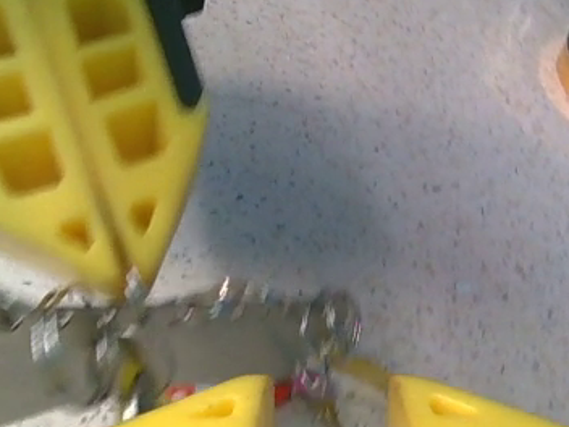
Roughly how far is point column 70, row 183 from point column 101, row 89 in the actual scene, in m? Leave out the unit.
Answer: 0.020
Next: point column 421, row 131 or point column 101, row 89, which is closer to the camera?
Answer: point column 101, row 89
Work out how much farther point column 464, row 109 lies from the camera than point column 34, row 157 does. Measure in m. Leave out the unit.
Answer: 0.271
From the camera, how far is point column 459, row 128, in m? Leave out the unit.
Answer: 0.374
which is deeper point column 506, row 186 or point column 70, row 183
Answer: point column 506, row 186
